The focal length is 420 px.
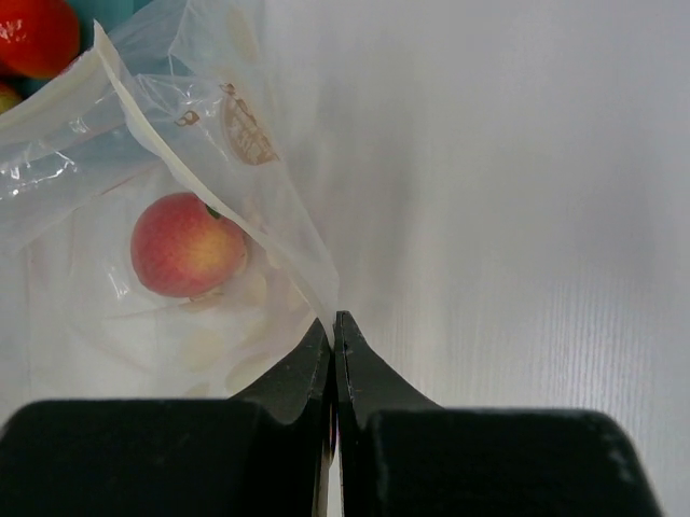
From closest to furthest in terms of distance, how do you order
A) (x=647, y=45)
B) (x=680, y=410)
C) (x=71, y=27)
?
1. (x=680, y=410)
2. (x=647, y=45)
3. (x=71, y=27)

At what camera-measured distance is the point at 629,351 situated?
0.253m

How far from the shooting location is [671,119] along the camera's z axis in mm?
258

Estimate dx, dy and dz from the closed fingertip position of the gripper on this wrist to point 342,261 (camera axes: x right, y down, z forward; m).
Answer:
(0.002, -0.021, 0.166)

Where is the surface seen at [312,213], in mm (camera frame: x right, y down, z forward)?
(-25, -37, 326)

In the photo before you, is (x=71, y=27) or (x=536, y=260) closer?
(x=536, y=260)

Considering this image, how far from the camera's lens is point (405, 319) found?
297 mm

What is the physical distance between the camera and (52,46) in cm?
37.9

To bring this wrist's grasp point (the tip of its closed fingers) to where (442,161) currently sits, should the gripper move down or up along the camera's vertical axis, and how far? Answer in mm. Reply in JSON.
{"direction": "up", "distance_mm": 92}

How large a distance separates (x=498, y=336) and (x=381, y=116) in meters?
0.179

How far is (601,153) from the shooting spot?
26.8 centimetres

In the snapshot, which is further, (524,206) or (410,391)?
(524,206)

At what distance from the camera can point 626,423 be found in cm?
25.0

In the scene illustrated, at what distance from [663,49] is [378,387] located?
0.308 meters

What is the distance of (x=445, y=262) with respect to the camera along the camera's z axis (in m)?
0.292

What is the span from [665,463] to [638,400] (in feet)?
0.121

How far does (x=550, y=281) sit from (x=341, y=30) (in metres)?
0.247

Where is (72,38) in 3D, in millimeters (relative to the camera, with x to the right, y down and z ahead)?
(-255, -210, 392)

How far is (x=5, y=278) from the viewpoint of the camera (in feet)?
1.373

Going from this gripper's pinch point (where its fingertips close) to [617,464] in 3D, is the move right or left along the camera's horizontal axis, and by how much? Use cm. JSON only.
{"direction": "right", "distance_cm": 2.4}

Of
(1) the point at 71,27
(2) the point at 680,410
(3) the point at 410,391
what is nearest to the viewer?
(3) the point at 410,391

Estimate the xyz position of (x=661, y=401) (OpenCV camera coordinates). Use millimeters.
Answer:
(187, 82, 246)

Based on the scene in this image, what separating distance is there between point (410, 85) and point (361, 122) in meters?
0.044

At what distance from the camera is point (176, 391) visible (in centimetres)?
35.4

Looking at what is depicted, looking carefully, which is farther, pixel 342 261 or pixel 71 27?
pixel 71 27

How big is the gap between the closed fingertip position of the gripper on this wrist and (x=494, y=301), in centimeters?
16.6

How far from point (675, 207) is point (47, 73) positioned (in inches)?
20.46
